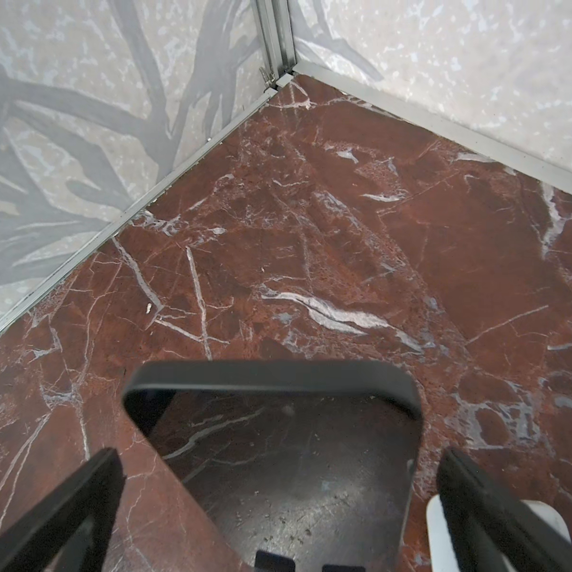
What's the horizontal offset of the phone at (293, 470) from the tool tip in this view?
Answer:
right: 0.5 centimetres
